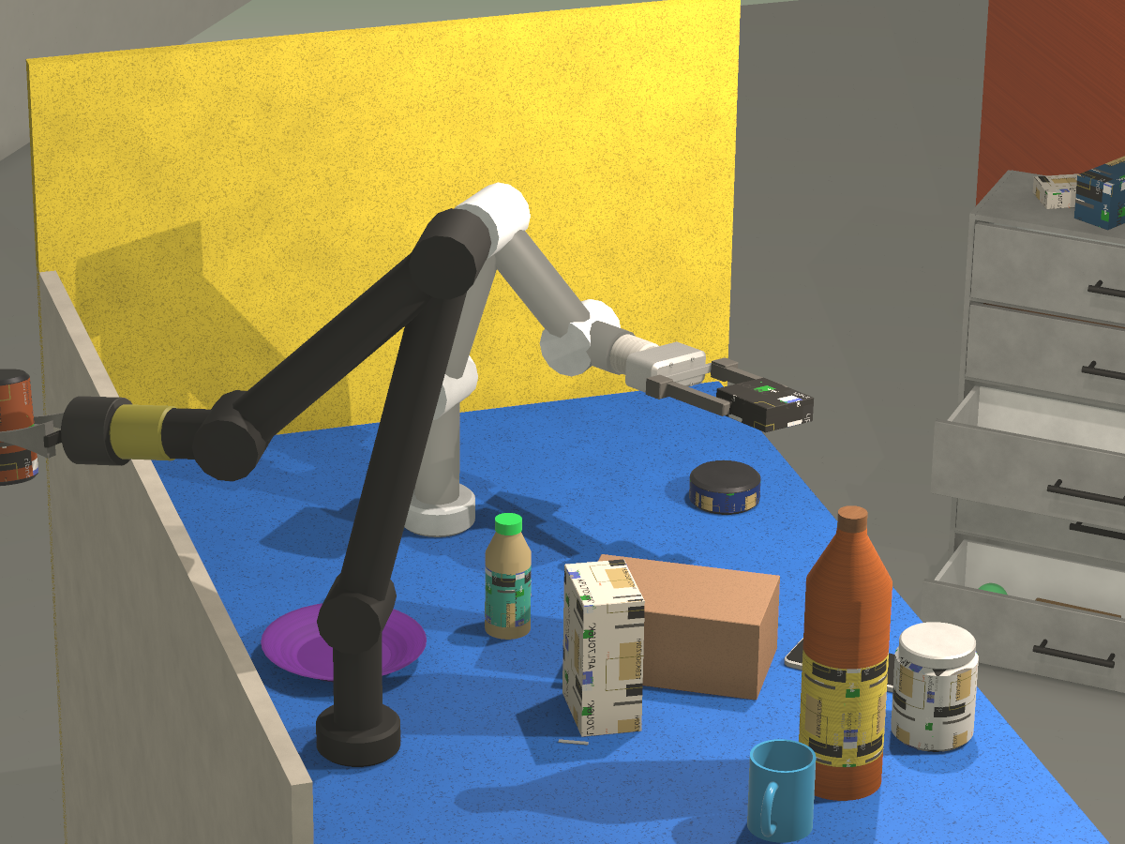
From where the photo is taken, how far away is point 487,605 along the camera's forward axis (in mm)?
4239

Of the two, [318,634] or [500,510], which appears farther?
[500,510]

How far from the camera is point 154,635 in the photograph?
4063 mm

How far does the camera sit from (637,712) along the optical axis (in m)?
4.050

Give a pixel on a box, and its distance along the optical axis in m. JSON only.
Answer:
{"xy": [603, 647], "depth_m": 4.007}

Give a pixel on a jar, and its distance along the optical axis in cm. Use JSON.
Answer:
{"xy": [935, 686], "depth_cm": 399.0}

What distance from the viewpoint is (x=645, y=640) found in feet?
13.538

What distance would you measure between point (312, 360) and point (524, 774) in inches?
20.37

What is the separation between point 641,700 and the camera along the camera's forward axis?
4.045 metres

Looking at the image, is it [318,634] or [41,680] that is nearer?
[318,634]

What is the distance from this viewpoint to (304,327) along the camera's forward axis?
466.7 centimetres

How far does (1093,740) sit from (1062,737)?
0.155ft

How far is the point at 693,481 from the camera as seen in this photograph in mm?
4539

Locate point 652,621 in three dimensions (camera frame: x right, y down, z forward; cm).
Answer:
(9.8, 21.5, 411.4)

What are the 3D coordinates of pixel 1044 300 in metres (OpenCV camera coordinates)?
(0.753, -0.189, 5.946)

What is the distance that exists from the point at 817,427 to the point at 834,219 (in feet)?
3.270

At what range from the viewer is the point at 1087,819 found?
12.828 feet

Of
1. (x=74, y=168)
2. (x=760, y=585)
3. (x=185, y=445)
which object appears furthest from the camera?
(x=74, y=168)

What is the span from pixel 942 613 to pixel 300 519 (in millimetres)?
1799
